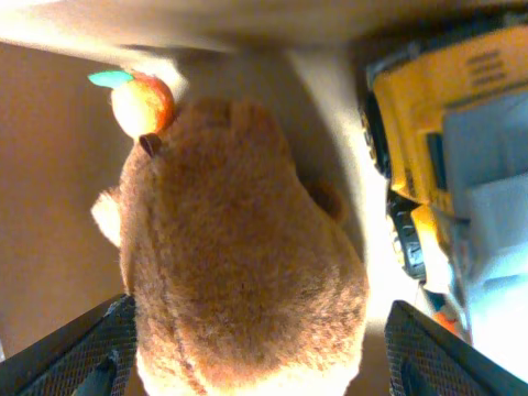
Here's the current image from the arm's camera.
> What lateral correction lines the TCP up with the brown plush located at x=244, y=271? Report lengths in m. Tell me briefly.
Close to 0.003 m left.
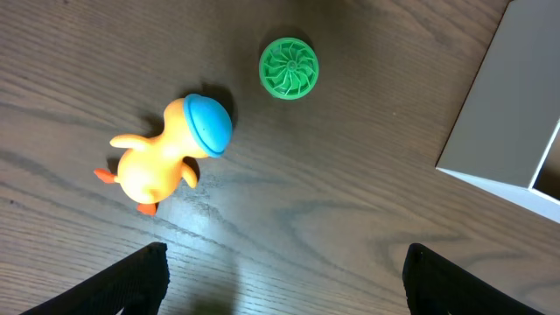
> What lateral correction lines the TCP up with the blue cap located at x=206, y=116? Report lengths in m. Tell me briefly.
Close to 0.056 m left.
